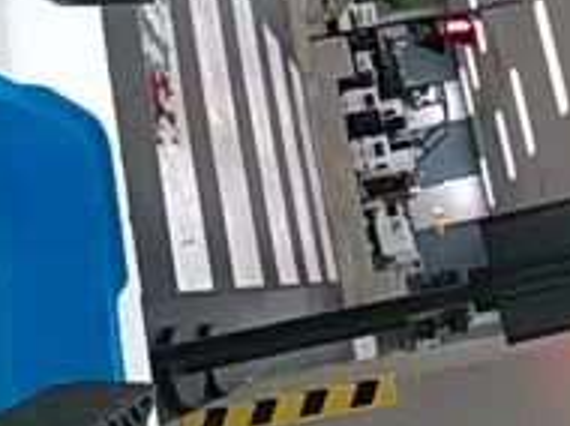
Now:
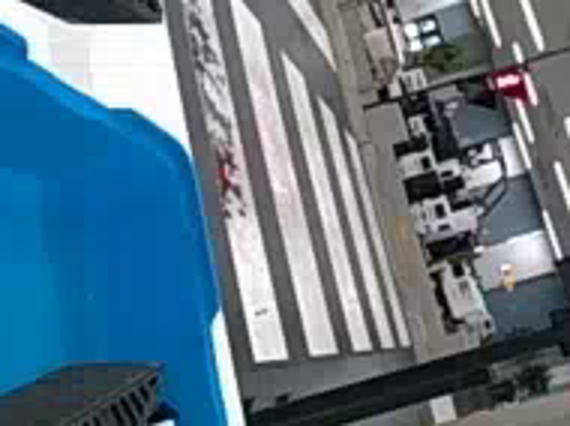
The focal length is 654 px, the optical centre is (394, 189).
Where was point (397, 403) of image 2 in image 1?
[319, 340]
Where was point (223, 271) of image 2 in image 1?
[148, 203]
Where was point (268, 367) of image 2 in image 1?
[192, 297]
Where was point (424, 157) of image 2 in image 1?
[368, 94]
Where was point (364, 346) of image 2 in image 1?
[291, 279]
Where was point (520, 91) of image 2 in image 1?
[470, 38]
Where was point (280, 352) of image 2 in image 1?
[205, 282]
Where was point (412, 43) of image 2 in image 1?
out of view
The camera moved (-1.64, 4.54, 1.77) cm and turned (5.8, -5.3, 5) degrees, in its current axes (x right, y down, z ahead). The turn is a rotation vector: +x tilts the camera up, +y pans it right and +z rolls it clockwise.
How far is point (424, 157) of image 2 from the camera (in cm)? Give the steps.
Match in image 1: (368, 94)
Lens distortion: small
Corrected for the turn = (368, 94) rotated by (-5.8, 5.3, -5) degrees = (423, 161)
Parallax in y = 161 - 157 = 4 px, too small to triangulate
Depth ≈ 809.4 cm
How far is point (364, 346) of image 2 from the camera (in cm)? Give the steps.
Match in image 1: (291, 279)
Lens distortion: small
Corrected for the turn = (291, 279) rotated by (-5.8, 5.3, -5) degrees = (362, 353)
Parallax in y = 353 - 346 = 7 px, too small to triangulate
Depth ≈ 456.1 cm
